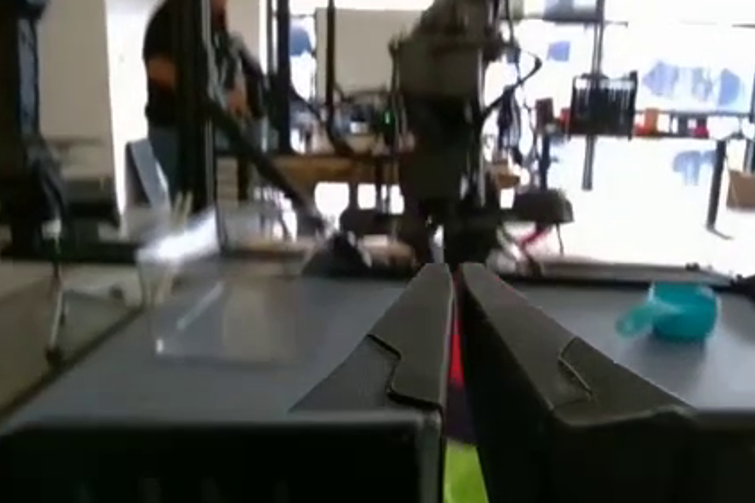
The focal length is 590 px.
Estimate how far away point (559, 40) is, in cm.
426.3
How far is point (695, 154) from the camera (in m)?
4.133
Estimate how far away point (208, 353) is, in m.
0.530
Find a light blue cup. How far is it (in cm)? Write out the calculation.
Position in the image: (677, 312)
Edge pixels: (628, 312), (716, 312)
Span in the image = 716 − 628 = 88 px
Physical span ≈ 9.1 cm
Depth = focal length × physical span ÷ span in the image = 590 × 9.1 ÷ 88 = 61.0 cm
